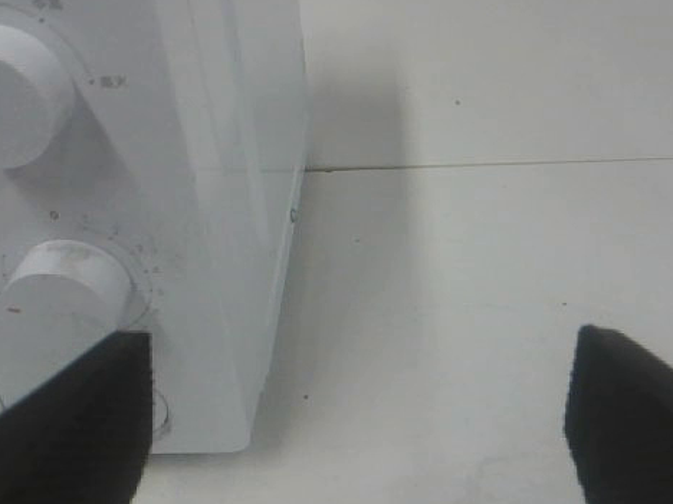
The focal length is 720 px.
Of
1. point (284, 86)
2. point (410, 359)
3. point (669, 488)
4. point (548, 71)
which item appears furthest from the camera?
point (548, 71)

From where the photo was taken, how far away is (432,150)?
53.2 centimetres

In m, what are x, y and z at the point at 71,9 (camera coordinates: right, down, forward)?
(-0.071, -0.065, 0.192)

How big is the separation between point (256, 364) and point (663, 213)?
0.29 meters

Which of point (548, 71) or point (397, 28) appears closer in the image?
point (548, 71)

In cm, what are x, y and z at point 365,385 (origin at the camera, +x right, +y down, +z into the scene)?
(1.4, 6.4, 35.3)

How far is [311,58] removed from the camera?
27.09 inches

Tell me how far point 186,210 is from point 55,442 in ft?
0.48

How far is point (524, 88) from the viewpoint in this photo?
610 millimetres

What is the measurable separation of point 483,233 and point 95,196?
0.28m

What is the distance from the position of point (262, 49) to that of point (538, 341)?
202mm

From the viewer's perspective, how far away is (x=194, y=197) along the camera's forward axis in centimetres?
22.7

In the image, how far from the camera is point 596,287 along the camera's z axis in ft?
1.32

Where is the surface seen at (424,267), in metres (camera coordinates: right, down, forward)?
(0.052, 0.009, 0.423)

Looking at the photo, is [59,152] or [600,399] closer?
[600,399]

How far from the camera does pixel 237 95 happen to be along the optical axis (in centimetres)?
28.4

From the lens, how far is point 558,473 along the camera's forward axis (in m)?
0.31

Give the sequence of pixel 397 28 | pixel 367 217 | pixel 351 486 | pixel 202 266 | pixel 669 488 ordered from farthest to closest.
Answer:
pixel 397 28, pixel 367 217, pixel 351 486, pixel 202 266, pixel 669 488

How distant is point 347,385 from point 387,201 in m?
0.16

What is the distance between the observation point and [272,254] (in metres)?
0.36

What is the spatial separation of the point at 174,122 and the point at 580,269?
0.28 metres

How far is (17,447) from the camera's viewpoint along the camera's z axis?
3.30 inches
